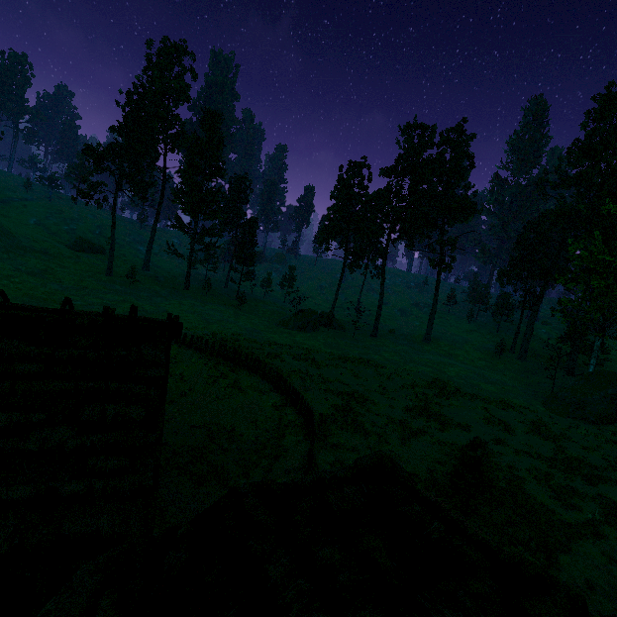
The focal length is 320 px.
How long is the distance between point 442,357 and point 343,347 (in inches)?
693

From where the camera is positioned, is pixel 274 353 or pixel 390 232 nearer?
pixel 274 353

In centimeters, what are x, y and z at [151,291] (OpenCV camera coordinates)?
(-2599, -274, 5221)

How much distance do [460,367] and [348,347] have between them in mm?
15184

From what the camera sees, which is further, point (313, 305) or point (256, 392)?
point (313, 305)

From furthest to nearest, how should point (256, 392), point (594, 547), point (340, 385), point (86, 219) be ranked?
1. point (86, 219)
2. point (340, 385)
3. point (256, 392)
4. point (594, 547)

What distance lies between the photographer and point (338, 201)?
55.7 m

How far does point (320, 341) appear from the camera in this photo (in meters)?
44.5

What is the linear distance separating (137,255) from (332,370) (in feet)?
196

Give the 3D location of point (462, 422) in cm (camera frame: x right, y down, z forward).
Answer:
(1248, 927, 2587)

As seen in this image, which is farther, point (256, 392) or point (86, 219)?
point (86, 219)

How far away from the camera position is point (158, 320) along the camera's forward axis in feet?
38.1

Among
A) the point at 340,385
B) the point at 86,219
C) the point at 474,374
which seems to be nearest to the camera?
the point at 340,385

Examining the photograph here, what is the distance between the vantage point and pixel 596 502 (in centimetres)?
1694

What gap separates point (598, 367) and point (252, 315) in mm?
60977

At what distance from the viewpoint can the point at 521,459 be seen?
20.8 metres

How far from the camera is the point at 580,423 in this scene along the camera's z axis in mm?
29576

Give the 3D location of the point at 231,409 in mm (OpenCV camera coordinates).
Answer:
(-5195, 6818, 21371)

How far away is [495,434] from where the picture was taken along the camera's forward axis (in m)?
24.5

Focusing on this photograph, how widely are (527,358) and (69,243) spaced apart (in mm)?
87084

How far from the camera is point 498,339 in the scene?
64212mm

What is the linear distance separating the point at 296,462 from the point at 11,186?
10006 cm

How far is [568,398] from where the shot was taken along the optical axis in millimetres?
32274
